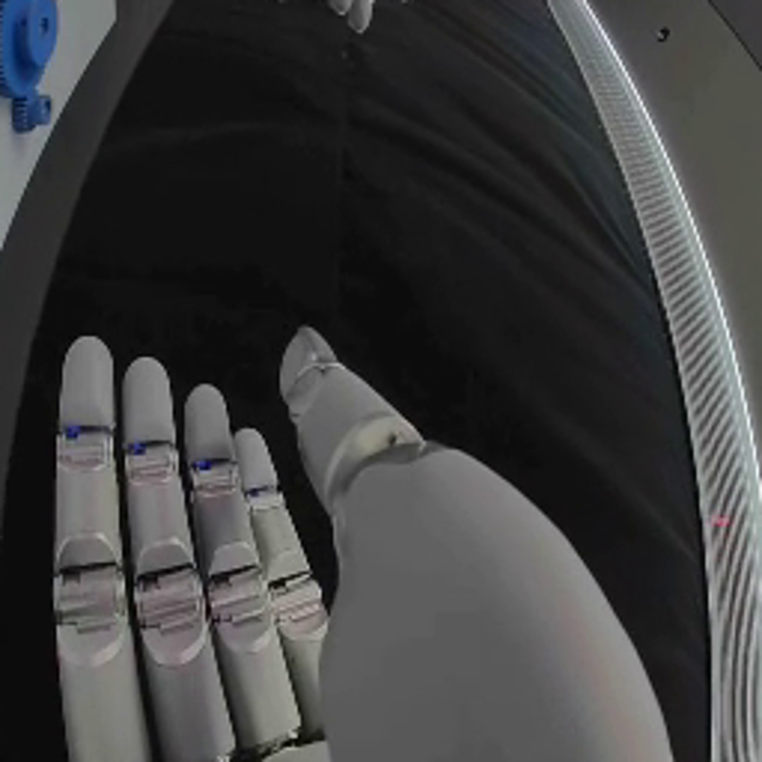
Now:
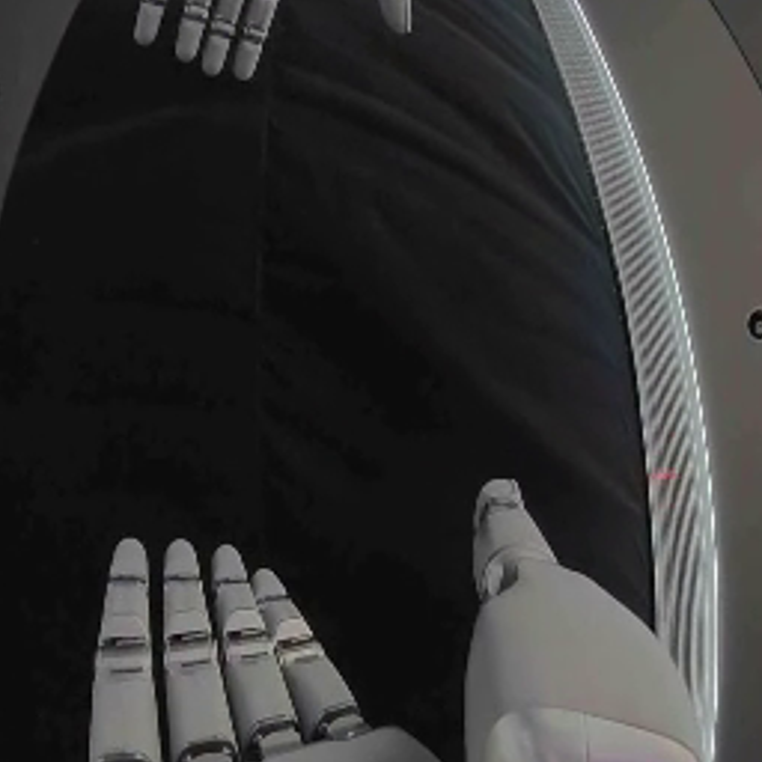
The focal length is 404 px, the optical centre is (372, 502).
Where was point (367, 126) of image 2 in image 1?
[432, 159]
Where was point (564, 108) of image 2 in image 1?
[609, 160]
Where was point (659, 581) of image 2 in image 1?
[716, 630]
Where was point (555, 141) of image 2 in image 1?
[603, 190]
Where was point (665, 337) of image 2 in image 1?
[715, 380]
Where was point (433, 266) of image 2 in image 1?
[497, 295]
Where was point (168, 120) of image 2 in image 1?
[244, 131]
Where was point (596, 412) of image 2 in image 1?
[653, 453]
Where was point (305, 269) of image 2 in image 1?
[377, 282]
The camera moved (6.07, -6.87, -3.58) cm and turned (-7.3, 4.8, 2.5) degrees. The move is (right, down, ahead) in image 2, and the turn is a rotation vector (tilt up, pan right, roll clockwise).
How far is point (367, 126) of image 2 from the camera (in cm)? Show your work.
Same point in image 1: (432, 159)
Lens distortion: too large to triangulate
Depth ≈ 80.5 cm
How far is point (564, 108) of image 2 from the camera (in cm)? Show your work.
Same point in image 1: (609, 160)
Lens distortion: too large to triangulate
Depth ≈ 135.7 cm
